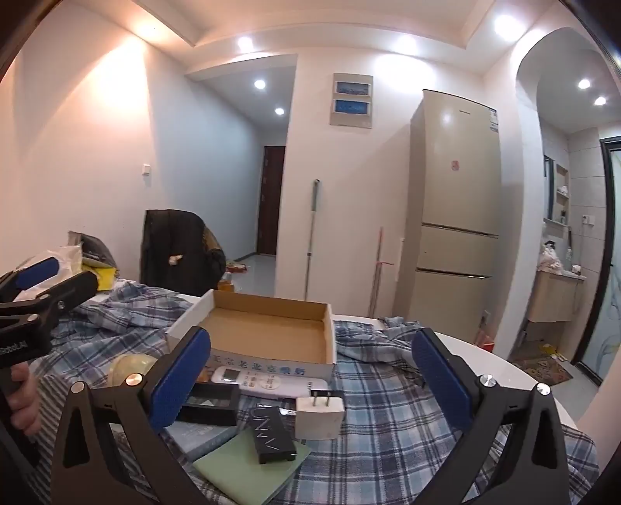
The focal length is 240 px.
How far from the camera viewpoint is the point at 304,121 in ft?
5.364

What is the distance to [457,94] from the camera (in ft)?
4.419

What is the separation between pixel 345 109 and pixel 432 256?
125.0cm

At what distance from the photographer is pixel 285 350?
35.9 cm

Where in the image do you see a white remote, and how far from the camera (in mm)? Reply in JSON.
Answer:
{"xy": [252, 379], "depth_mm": 264}

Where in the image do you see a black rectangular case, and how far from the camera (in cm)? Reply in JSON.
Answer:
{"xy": [273, 437], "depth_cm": 17.3}

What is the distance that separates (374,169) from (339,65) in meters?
0.984

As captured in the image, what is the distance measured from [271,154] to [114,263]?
4277 mm

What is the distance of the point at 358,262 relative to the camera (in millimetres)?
1731

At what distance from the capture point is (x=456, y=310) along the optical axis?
119.9cm

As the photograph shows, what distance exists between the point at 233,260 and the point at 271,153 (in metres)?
2.192

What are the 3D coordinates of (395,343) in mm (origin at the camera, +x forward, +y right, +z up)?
(356, 140, -136)

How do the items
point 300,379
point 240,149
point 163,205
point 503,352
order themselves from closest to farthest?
point 300,379
point 503,352
point 163,205
point 240,149

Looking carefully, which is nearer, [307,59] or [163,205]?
[307,59]

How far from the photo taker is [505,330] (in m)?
1.211

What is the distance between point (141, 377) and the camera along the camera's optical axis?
61 millimetres

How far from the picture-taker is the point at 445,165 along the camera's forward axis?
1073 mm

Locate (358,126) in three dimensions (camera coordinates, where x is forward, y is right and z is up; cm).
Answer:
(156.9, 36.3, 99.7)

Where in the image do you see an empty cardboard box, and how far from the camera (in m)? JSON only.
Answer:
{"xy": [268, 330], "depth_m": 0.411}

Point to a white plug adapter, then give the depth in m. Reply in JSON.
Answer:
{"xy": [318, 416], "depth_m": 0.188}

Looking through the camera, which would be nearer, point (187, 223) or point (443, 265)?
point (443, 265)
